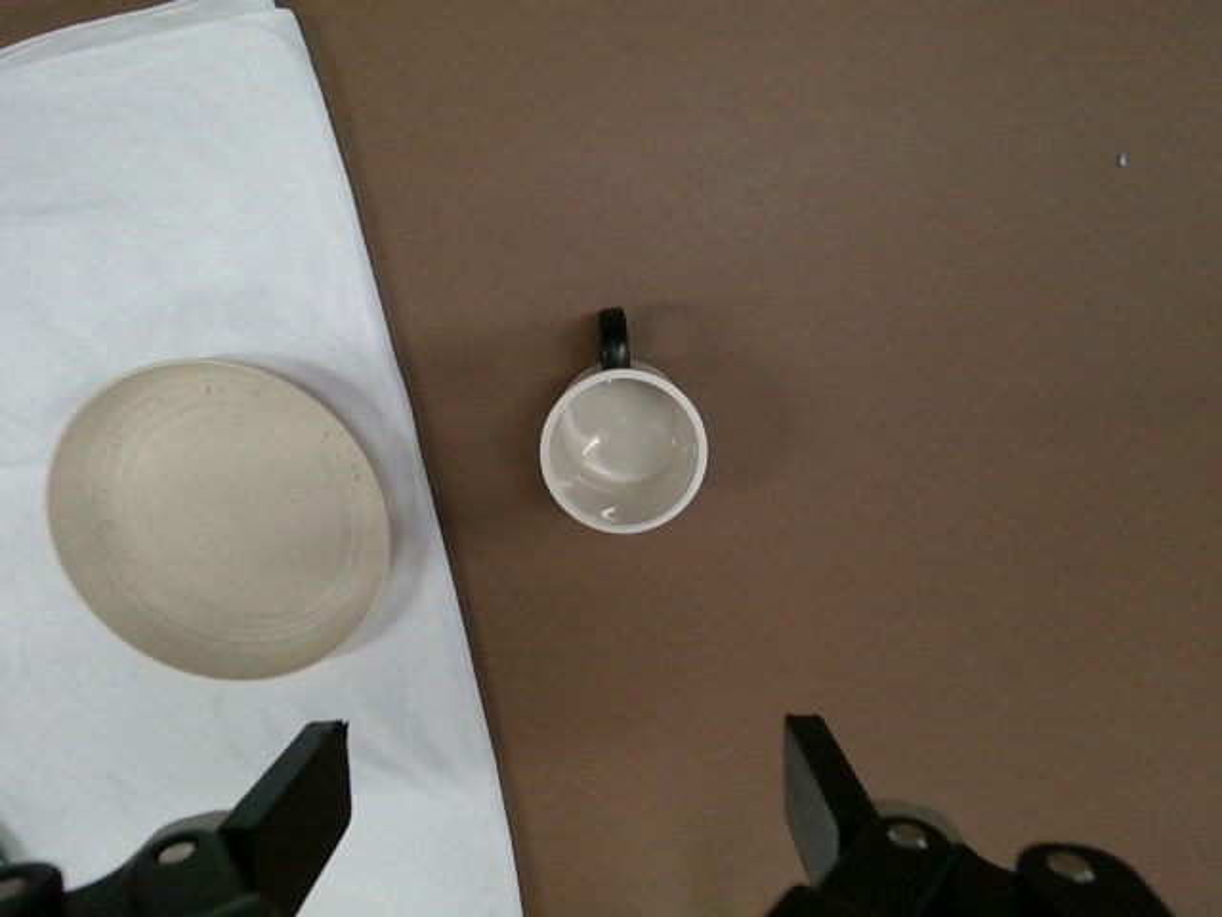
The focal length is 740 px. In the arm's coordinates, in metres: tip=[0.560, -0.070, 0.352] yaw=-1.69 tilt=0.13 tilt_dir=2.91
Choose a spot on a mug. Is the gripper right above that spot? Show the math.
Mug: pixel (623, 444)
Spot straight below the gripper: (601, 425)
Error right in the image ≈ 0.015 m
Error up in the image ≈ -0.013 m
Image right, in the arm's axes = (cos(yaw), sin(yaw)) = (cos(-1.69), sin(-1.69)) = (-0.119, -0.993)
Image up, in the arm's axes = (-sin(yaw), cos(yaw)) = (0.993, -0.119)
Move = error right × image right + error up × image up = 0.015 × (-0.119, -0.993) + (-0.013) × (0.993, -0.119) = (-0.015, -0.013) m
New position = tip + move = (0.560, -0.070) + (-0.015, -0.013) = (0.545, -0.083) m
Length of the move = √((-0.015)² + (-0.013)²) = 0.01985 m
Lined up (within 0.02 m)? 0.01985 < 0.02, so yes
